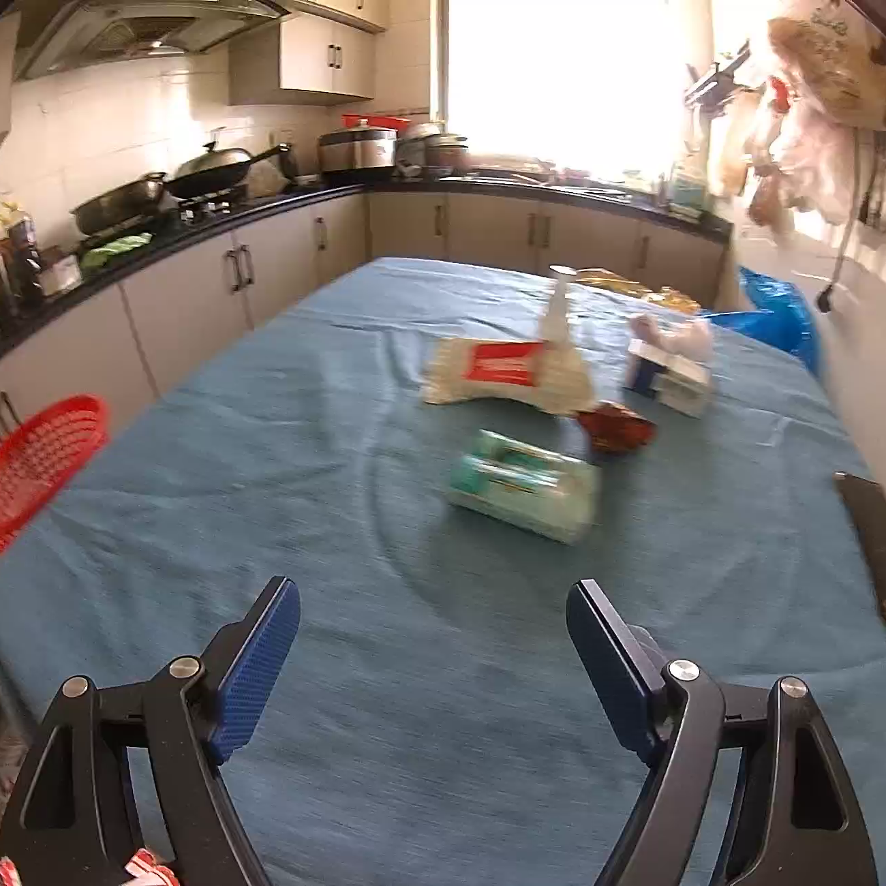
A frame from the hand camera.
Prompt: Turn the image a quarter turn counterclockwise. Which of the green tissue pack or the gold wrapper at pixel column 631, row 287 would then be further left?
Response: The gold wrapper.

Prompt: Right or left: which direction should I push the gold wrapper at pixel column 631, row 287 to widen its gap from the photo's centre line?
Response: Right.

